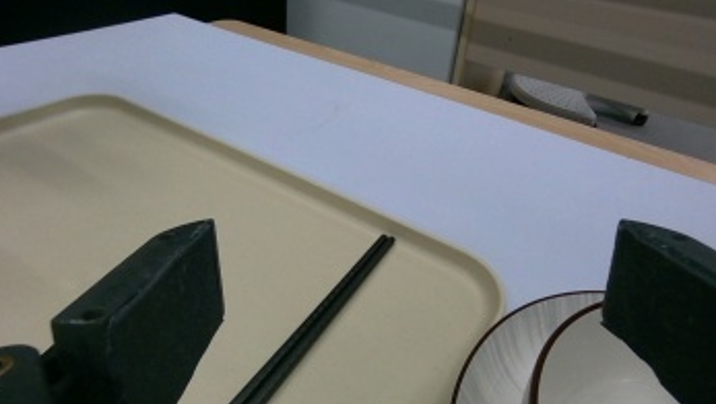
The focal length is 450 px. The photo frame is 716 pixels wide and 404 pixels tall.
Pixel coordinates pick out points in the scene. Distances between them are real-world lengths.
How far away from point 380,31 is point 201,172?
1.398m

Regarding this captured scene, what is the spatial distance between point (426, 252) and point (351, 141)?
0.477 ft

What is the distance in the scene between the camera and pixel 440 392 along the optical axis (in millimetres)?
190

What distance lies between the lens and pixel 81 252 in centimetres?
24.8

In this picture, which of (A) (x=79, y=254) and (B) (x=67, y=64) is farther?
(B) (x=67, y=64)

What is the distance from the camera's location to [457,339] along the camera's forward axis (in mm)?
213

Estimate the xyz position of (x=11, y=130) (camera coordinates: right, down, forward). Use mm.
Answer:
(-261, -54, 347)

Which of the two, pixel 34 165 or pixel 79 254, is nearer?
pixel 79 254

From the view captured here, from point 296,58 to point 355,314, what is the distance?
1.268 ft

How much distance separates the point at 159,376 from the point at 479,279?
20.0cm

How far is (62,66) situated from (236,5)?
1.179 metres

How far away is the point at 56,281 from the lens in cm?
23.1

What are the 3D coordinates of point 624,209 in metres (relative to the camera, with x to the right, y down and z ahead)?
(0.193, 0.005, 0.316)

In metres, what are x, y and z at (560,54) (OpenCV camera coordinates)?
(0.604, -0.439, 1.319)

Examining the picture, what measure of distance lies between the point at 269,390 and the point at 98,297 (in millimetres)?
139

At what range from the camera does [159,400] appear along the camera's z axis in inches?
2.67

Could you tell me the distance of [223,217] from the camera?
0.280 meters

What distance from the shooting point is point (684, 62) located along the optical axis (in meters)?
1.137

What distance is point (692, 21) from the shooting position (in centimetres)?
108.8

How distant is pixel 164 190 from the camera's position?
0.300 meters

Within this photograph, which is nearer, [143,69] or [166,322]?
[166,322]

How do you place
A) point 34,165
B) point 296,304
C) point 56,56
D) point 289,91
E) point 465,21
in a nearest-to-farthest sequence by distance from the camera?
point 296,304 → point 34,165 → point 289,91 → point 56,56 → point 465,21

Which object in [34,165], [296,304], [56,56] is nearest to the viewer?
[296,304]
